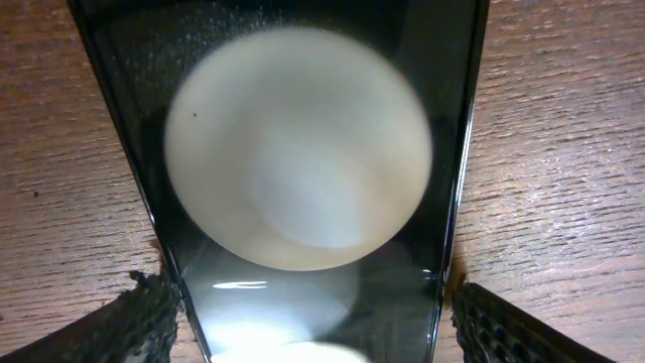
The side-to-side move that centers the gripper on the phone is 12 mm to the right.
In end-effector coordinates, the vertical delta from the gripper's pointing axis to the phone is 3 mm down.
